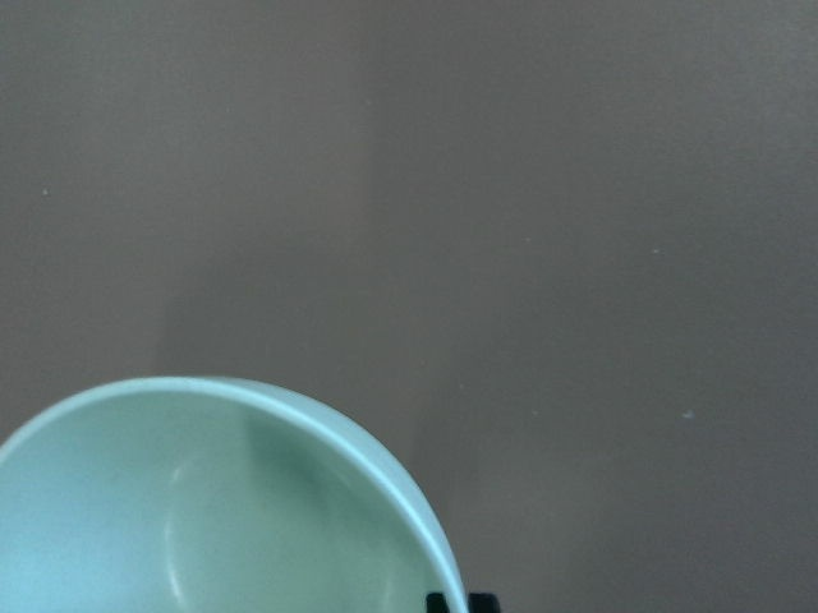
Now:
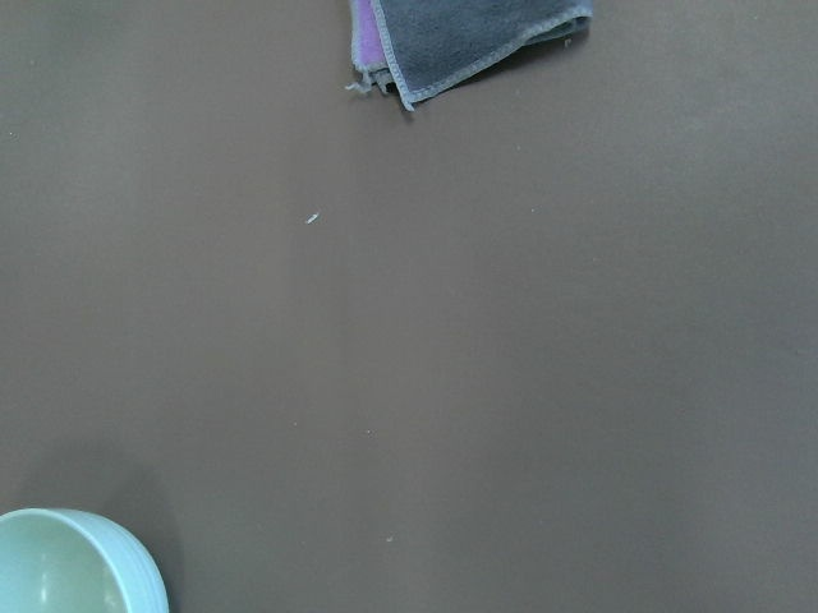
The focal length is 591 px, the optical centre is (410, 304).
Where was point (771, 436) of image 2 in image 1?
out of view
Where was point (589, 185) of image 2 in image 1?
out of view
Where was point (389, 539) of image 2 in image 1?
[679, 415]
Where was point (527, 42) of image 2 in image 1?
out of view
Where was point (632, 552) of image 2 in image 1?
out of view
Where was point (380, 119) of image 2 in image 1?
out of view
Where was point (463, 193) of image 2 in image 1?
out of view
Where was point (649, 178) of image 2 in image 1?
out of view
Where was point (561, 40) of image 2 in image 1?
out of view
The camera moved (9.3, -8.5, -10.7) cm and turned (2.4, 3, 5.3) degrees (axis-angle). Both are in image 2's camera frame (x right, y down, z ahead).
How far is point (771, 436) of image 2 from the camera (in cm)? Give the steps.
Match in image 1: out of view, so can't triangulate
Depth ≈ 26.0 cm
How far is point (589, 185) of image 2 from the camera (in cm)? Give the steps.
Match in image 1: out of view, so can't triangulate
Depth ≈ 29.7 cm
